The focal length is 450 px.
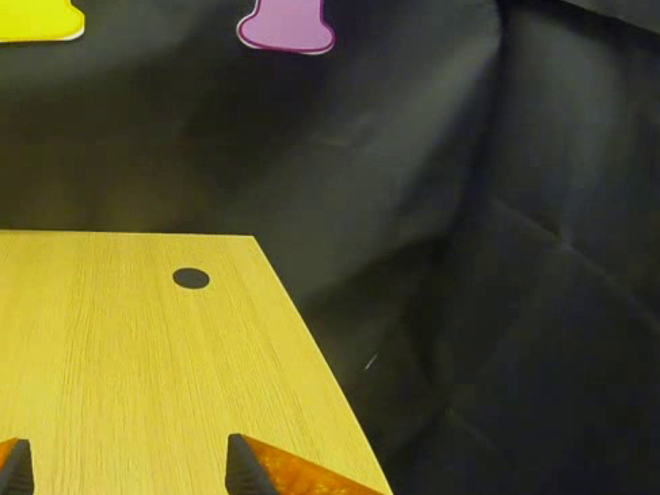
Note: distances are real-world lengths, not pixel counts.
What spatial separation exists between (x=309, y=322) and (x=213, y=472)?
595mm

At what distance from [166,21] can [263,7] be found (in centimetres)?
14.4

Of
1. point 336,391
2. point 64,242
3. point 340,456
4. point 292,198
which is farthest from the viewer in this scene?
point 292,198

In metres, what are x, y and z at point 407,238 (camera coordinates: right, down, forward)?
(0.161, -0.021, 0.879)

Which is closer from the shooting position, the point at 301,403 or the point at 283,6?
the point at 301,403

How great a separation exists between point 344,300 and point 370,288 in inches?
2.47

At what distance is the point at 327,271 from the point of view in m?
0.88

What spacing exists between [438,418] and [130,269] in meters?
0.74

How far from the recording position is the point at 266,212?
749 mm

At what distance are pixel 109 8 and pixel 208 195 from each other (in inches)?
14.52

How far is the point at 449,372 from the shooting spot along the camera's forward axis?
87.6 centimetres

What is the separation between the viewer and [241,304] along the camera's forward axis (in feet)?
2.02

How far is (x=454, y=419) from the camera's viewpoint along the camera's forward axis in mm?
852

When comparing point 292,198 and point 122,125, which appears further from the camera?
point 292,198

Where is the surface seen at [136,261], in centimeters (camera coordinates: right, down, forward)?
(-30.3, 2.4, 63.1)

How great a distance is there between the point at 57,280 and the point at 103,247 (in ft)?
0.41

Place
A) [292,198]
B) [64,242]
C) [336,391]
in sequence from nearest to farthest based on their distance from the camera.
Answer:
1. [336,391]
2. [64,242]
3. [292,198]

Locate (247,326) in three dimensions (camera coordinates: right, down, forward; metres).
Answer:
(-0.109, 0.121, 0.575)

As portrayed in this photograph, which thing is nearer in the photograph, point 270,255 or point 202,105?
point 202,105

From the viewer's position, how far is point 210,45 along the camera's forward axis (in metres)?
0.54

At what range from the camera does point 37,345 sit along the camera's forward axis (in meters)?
0.40

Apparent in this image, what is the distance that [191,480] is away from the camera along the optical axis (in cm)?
33.4

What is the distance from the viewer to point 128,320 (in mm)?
502
